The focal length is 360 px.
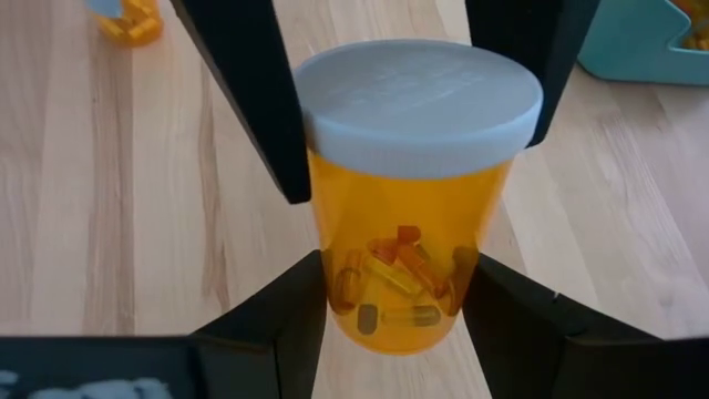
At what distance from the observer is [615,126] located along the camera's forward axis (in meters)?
0.296

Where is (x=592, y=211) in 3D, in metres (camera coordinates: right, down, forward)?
(0.173, 0.007, 0.263)

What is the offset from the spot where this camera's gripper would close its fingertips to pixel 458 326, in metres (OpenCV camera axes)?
(0.050, 0.057, 0.106)

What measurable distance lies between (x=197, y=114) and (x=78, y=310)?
128mm

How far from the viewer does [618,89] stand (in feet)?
1.022

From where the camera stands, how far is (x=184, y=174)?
215 mm

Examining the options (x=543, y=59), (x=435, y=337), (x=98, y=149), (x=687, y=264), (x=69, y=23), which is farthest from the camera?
(x=687, y=264)

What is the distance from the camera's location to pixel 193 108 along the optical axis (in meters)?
0.231

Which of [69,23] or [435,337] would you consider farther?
[69,23]

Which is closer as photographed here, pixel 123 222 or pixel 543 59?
pixel 543 59

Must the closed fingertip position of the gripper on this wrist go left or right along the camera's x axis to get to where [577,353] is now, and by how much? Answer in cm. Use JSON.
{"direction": "right", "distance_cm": 2.4}

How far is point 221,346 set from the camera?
0.041 m

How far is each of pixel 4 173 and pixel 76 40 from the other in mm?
96

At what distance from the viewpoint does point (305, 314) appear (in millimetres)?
76

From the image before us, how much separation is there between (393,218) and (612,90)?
0.343 meters

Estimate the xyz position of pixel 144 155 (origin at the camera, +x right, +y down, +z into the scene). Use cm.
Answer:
(-12.8, -2.7, 21.4)

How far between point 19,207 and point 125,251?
0.061 m

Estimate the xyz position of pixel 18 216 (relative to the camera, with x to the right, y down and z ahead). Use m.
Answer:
(-0.182, 0.008, 0.191)

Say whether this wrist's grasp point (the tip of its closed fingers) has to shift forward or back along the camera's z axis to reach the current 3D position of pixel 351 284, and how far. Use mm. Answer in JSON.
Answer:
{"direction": "back", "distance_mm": 29}

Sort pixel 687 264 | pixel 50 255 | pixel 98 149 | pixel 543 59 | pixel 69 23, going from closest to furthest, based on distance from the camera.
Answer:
1. pixel 543 59
2. pixel 50 255
3. pixel 98 149
4. pixel 69 23
5. pixel 687 264

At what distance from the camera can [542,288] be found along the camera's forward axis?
7.8cm

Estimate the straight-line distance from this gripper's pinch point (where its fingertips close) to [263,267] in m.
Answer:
0.118

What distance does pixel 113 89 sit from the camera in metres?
0.225

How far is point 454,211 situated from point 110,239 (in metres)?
0.204

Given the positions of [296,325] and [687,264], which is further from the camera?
[687,264]

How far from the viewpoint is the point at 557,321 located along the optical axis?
63 mm

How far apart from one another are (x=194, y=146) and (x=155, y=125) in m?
0.028
